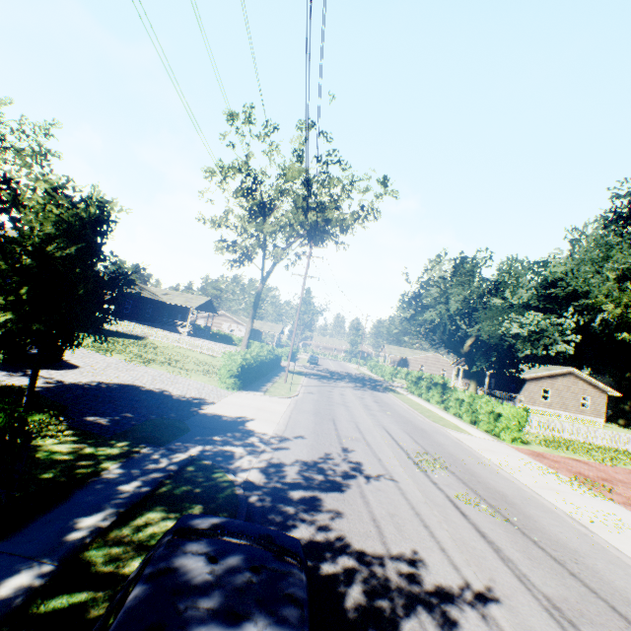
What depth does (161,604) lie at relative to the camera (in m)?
2.20

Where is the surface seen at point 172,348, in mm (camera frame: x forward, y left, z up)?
(29812, 13555, -3121)

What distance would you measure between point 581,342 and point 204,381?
215 ft

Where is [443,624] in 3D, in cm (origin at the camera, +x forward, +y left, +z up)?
(459, -186, -450)

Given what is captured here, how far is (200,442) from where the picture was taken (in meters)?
9.66

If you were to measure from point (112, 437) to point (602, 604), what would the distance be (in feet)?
37.4

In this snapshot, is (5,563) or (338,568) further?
(338,568)

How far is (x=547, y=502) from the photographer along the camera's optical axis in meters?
10.2

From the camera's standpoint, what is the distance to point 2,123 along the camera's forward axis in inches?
1309

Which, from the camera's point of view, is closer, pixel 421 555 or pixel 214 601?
pixel 214 601

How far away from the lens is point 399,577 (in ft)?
17.8

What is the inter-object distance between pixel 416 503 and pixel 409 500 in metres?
0.18

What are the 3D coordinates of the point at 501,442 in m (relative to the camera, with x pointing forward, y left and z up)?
(18.25, -10.75, -7.33)

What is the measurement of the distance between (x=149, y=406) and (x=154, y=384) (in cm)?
373

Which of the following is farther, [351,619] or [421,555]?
[421,555]

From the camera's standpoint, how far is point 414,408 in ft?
81.8

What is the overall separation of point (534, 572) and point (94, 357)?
20162 millimetres

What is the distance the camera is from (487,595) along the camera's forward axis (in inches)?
211

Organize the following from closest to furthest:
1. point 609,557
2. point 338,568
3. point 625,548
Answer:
point 338,568 < point 609,557 < point 625,548

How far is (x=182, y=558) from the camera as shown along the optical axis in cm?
267

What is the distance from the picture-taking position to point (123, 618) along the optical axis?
81.0 inches

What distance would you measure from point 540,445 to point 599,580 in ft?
52.9

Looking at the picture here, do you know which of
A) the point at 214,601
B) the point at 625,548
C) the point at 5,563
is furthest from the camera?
the point at 625,548
